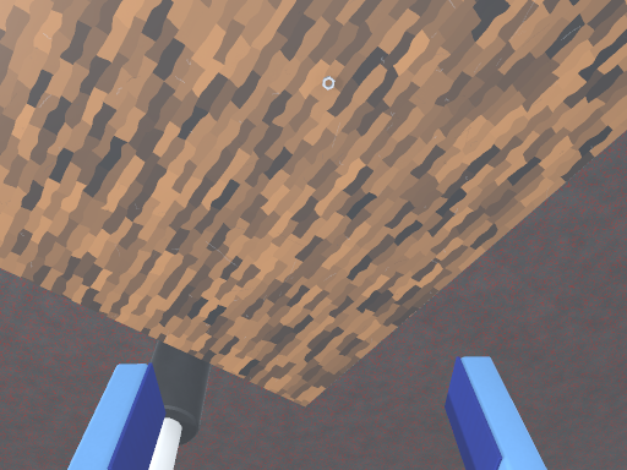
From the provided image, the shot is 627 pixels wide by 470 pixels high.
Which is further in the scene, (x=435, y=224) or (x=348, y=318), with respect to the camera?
(x=348, y=318)

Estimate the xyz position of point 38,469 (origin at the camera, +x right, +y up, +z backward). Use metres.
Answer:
(-1.152, -0.983, -1.786)

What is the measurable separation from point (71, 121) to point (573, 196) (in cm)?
129.9

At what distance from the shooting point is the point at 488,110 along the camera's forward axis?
38.8 centimetres

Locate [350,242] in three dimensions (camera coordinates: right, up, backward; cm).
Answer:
(4.0, -0.9, -45.5)

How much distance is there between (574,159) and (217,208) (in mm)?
356

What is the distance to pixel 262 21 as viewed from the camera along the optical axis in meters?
0.339

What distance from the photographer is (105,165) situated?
1.294 ft

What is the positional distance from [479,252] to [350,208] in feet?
0.517

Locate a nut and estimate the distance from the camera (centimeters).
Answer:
[331,86], 36.4 centimeters

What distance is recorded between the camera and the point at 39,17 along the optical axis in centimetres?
32.9

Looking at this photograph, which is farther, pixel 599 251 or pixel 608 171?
pixel 599 251

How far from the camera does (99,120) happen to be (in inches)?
14.66

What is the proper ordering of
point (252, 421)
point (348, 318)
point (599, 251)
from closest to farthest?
point (348, 318) → point (599, 251) → point (252, 421)

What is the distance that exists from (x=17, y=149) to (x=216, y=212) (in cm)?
18.1

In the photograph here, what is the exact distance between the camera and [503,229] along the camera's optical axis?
1.500ft

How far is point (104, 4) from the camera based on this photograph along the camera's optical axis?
327mm

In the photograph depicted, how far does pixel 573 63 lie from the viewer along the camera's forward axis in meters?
0.370
